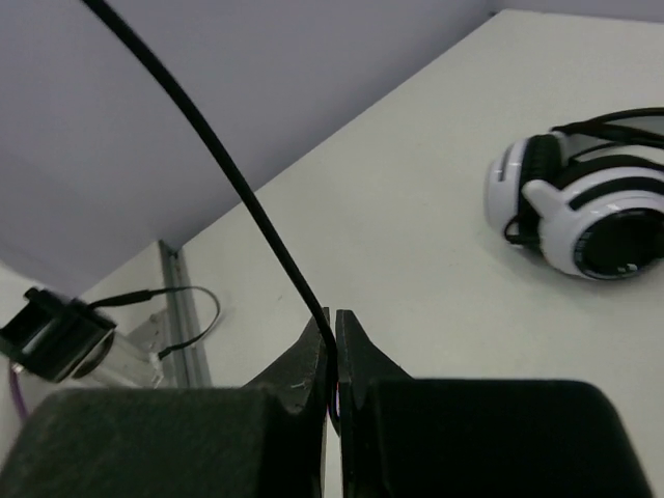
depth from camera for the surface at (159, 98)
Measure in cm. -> Approximately 60 cm.
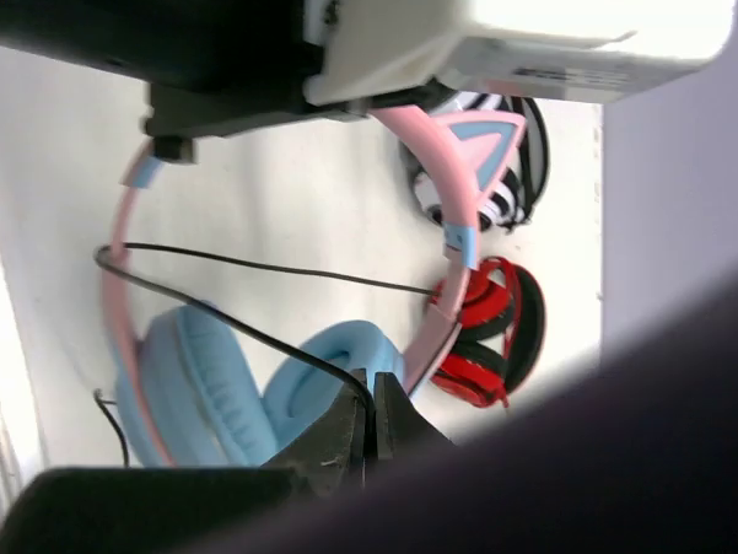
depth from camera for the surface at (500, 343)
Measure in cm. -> Approximately 51 cm.
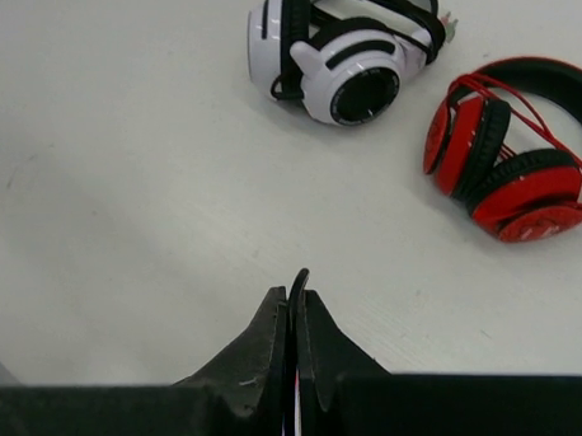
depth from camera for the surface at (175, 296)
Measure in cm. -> Approximately 43 cm.
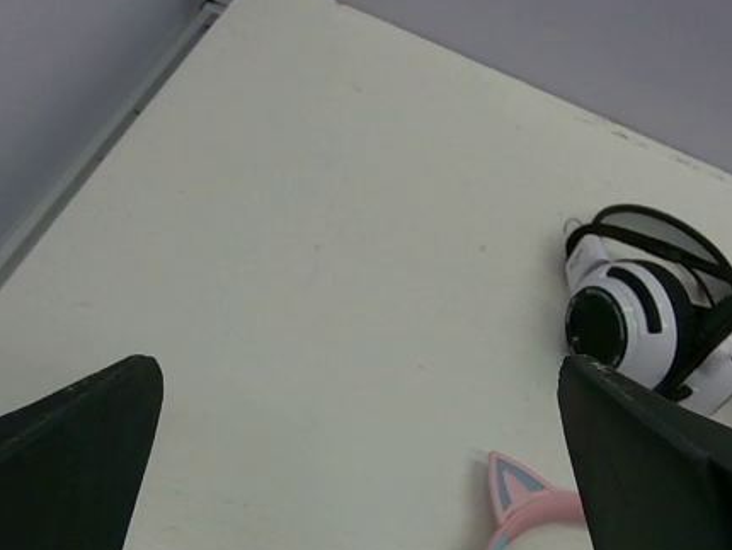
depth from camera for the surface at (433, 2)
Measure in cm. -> Approximately 67 cm.
